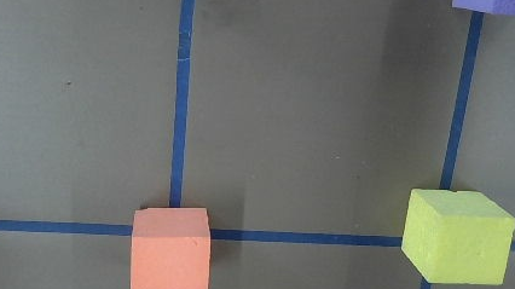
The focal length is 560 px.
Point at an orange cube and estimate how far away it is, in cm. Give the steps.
Pixel: (169, 237)
Opposite edges: (132, 256), (209, 256)
Apparent size = 209 - 132 = 77 px
True size ≈ 5.9 cm
Distance = focal length * true size / apparent size = 560 * 5.9 / 77 = 42.9 cm
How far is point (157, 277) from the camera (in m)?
0.435
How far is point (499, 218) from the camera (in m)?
0.434
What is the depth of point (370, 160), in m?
0.485
